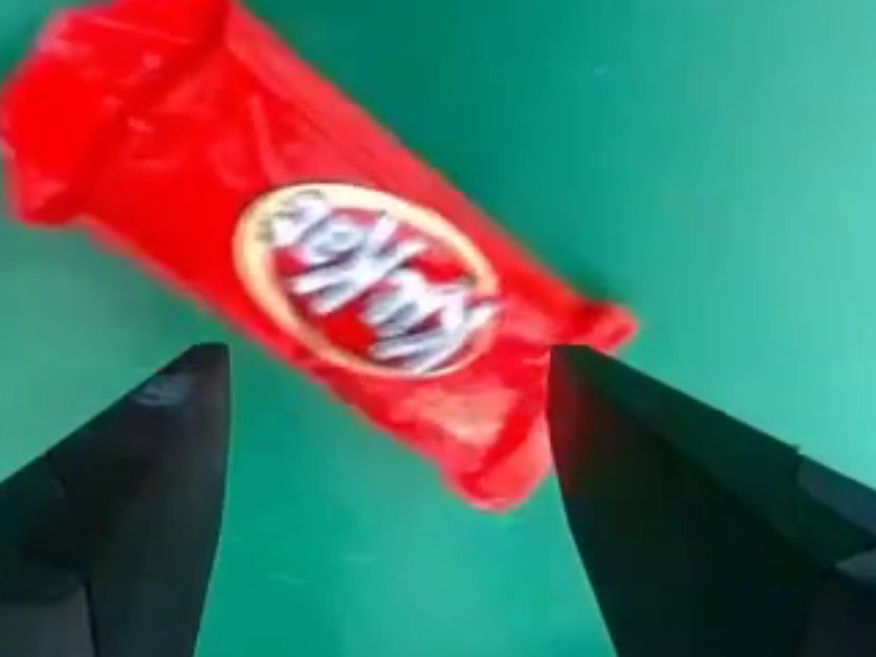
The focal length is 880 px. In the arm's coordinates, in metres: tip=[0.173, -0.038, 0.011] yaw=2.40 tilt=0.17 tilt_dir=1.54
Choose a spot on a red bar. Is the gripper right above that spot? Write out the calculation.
Red bar: at (307, 242)
Going straight down, the gripper lands at: (388, 312)
Error right in the picture ≈ -0.011 m
Error up in the picture ≈ 0.013 m
Picture right, in the arm's axes = (cos(yaw), sin(yaw)) = (cos(2.40), sin(2.40)) = (-0.737, 0.675)
Picture up, in the arm's axes = (-sin(yaw), cos(yaw)) = (-0.675, -0.737)
Move = error right * picture right + error up * picture up = -0.011 * (-0.737, 0.675) + 0.013 * (-0.675, -0.737) = (-0.001, -0.017) m
New position = tip + move = (0.173, -0.038) + (-0.001, -0.017) = (0.172, -0.055) m
Distance to move = sqrt((-0.001)^2 + (-0.017)^2) = 0.017 m
Lined up (within 0.02 m)? 0.017 < 0.02, so yes
